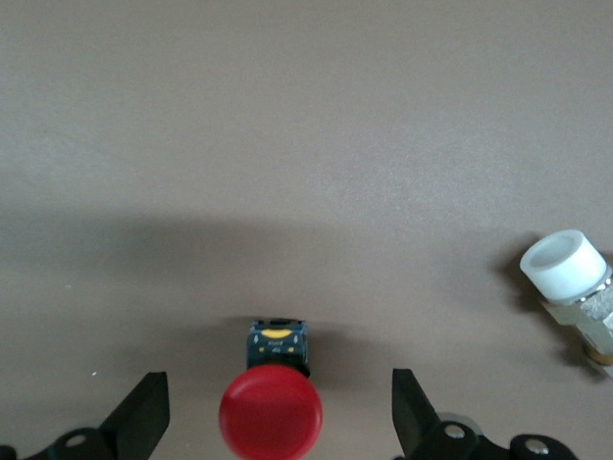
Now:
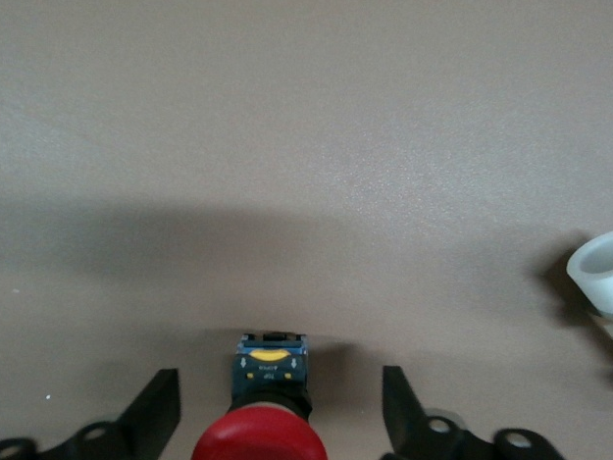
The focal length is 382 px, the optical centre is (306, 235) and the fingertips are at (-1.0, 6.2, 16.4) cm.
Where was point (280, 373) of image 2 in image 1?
[285, 347]
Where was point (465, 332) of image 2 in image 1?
[438, 317]
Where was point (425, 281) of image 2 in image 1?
[404, 275]
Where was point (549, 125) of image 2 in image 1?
[505, 145]
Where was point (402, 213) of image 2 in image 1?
[384, 219]
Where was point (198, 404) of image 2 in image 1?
[216, 380]
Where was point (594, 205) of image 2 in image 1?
[544, 210]
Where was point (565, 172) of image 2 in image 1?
[519, 183]
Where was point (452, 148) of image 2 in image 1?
[425, 165]
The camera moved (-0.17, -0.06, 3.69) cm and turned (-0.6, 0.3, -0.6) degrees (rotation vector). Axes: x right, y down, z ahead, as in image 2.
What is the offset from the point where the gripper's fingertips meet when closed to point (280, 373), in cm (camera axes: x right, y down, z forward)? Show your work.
Same point in image 1: (285, 347)
Lens distortion: small
Corrected for the turn = (285, 347) rotated by (0.6, -0.3, 0.6) degrees = (282, 342)
Shift in y = 342 - 373 = -31 px
Pixels from centre = 342 - 235 = 107 px
Depth = (focal length * move down - pixels from centre * move ahead) / shift = (382 * (-0.06) - 107 * 3.69) / (-31) = (-22.92 - 394.83) / (-31) = -417.75 / (-31) = 13.5 cm
Right of the camera = (x - centre x) * depth / focal length = (280 - 306) * 13.5 / 382 = -0.9 cm
Down from the camera = (y - centre y) * depth / focal length = (373 - 235) * 13.5 / 382 = 4.9 cm
From the fingertips = (right, down, depth) - fingertips = (-0.9, 4.9, 13.5) - (-1.0, 6.2, 16.4) = (0.1, -1.3, -2.9) cm
Is that point where the fingertips would close? maybe
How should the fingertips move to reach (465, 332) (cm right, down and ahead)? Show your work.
Same point in image 1: (438, 317)
Lens distortion: small
Corrected for the turn = (438, 317) rotated by (0.6, -0.3, 0.6) degrees = (435, 314)
Shift in x = 435 - 465 = -30 px
Pixels from centre = 435 - 306 = 129 px
Depth = (focal length * move right - pixels from centre * move ahead) / shift = (382 * (-0.17) - 129 * 3.69) / (-30) = (-64.94 - 476.01) / (-30) = -540.95 / (-30) = 18.0 cm
Right of the camera = (x - centre x) * depth / focal length = (465 - 306) * 18.0 / 382 = 7.5 cm
Down from the camera = (y - centre y) * depth / focal length = (332 - 235) * 18.0 / 382 = 4.6 cm
From the fingertips = (right, down, depth) - fingertips = (7.5, 4.6, 18.0) - (-1.0, 6.2, 16.4) = (8.5, -1.6, 1.6) cm
Is that point where the fingertips would close? no
